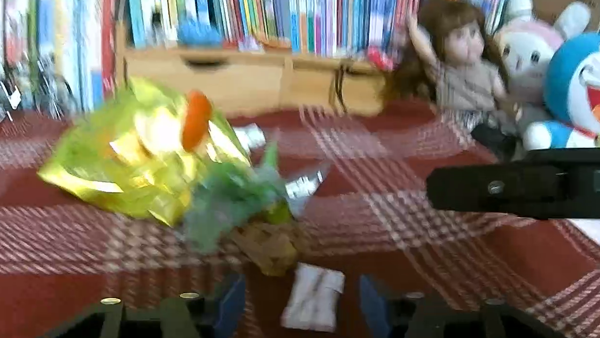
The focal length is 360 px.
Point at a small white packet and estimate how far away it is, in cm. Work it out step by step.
Pixel: (314, 302)
Edge pixels: (290, 294), (337, 303)
Size in pixels = √((337 − 290)² + (303 − 294)²) = 48 px
Physical size ≈ 2.6 cm
Depth = focal length × physical size ÷ size in pixels = 360 × 2.6 ÷ 48 = 19.5 cm
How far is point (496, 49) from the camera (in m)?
0.488
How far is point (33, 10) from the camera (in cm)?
36.2
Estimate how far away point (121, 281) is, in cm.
18.4
